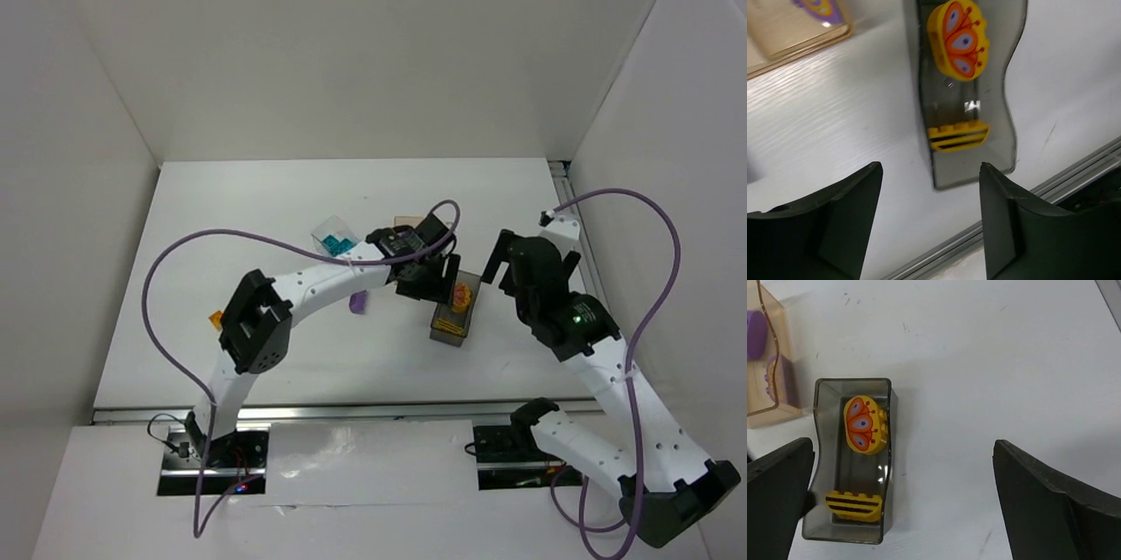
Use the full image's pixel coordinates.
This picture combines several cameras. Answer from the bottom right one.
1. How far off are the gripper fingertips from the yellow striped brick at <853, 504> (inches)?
Approximately 8.7in.
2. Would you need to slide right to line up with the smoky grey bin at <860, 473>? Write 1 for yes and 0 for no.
0
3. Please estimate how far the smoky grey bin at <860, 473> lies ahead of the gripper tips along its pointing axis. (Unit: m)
Approximately 0.104m.
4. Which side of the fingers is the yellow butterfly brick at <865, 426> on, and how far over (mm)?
48mm to the left.
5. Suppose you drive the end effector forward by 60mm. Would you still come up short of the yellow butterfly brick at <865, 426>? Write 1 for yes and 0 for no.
1
